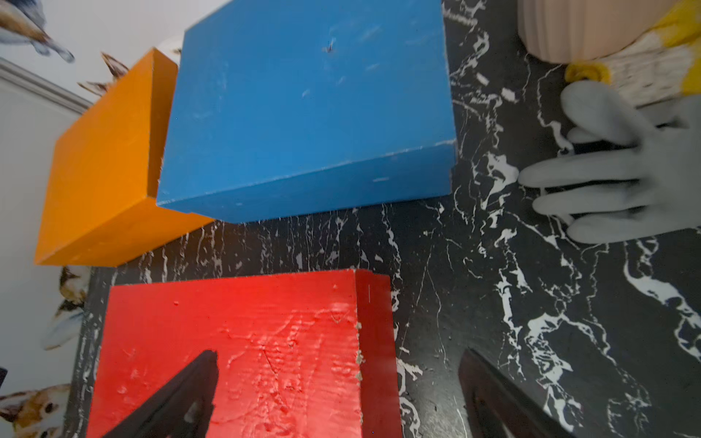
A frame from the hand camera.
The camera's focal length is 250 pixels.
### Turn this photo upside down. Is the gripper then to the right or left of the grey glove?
right

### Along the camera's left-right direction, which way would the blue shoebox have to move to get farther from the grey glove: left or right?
left

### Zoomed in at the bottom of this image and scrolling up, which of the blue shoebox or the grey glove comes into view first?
the grey glove

